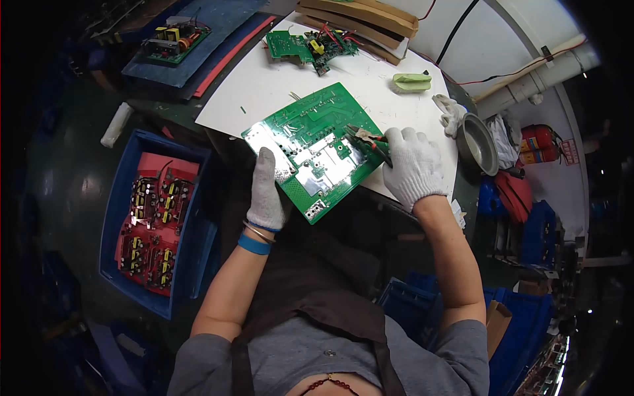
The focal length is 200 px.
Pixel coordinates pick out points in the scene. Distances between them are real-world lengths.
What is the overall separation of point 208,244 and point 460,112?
1002 millimetres

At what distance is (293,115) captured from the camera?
0.947ft

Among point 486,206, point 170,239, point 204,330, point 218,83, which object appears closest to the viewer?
point 204,330

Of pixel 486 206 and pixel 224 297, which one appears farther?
pixel 486 206

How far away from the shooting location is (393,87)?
1.379ft

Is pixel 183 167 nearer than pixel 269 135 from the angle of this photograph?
No

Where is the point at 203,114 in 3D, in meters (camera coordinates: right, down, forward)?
(-0.236, -0.186, 0.307)

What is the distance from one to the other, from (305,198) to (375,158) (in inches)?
5.46

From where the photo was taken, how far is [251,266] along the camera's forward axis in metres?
0.294

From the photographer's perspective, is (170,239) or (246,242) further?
(170,239)

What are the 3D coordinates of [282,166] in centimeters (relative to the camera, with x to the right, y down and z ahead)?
(-6.1, -6.3, 27.8)

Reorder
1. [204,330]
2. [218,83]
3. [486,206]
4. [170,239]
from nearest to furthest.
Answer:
[204,330] → [218,83] → [170,239] → [486,206]

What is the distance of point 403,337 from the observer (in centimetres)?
24.1

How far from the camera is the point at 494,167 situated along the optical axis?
43.1 cm

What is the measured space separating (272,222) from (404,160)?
208 millimetres

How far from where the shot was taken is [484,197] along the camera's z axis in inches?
44.25

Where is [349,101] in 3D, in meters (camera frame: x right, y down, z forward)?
(0.044, -0.198, 0.325)

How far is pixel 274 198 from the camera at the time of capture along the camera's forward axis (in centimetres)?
27.8

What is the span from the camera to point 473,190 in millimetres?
470

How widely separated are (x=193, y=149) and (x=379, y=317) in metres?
0.616

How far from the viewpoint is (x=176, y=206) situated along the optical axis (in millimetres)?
509

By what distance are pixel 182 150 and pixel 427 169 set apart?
2.038 ft

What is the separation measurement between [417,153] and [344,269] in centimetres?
33.3
